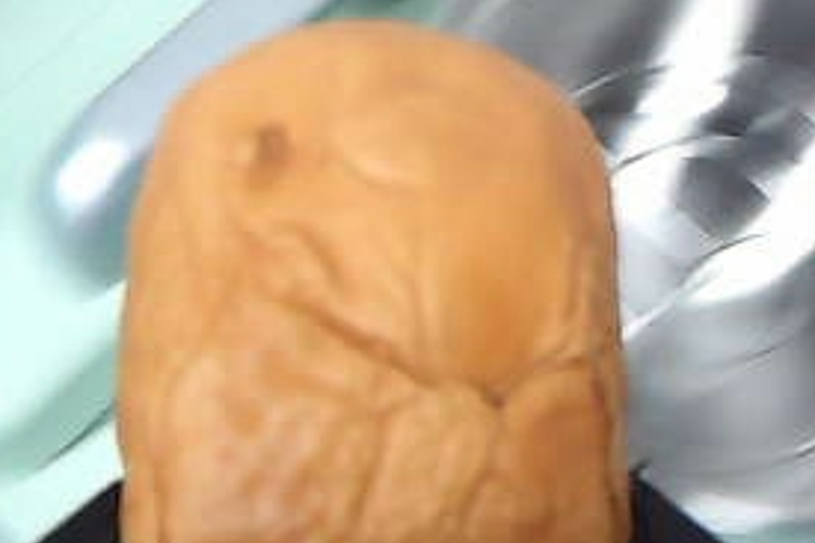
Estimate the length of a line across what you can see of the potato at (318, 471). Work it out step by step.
True span ≈ 4.2 cm
Edge pixels: (125, 473), (626, 468)
Apparent span = √((626 − 125)² + (473 − 468)²) = 501 px
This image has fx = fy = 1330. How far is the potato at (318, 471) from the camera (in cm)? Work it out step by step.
Distance = focal length × true span / apparent span = 1330 × 4.2 / 501 = 11.1 cm
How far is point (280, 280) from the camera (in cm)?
11.1
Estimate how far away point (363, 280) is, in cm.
10.9
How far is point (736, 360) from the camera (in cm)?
32.3
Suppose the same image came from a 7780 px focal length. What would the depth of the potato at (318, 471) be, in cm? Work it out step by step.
Distance = focal length × true span / apparent span = 7780 × 4.2 / 501 = 65.2 cm
